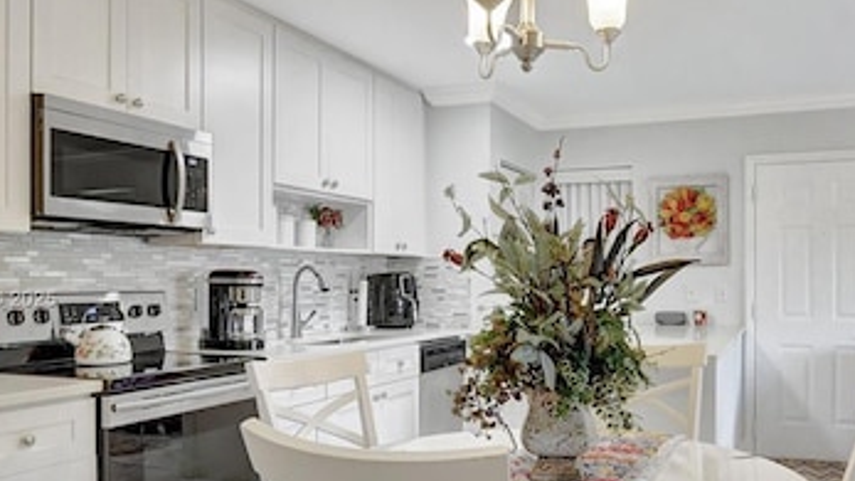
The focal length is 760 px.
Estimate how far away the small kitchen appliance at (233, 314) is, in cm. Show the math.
Edges: (233, 269), (233, 350)
Physical size ≈ 34.7 cm
Size in pixels = 350 - 269 = 81 px
Distance from the camera = focal length * physical size / size in pixels = 760 * 34.7 / 81 = 325.6 cm
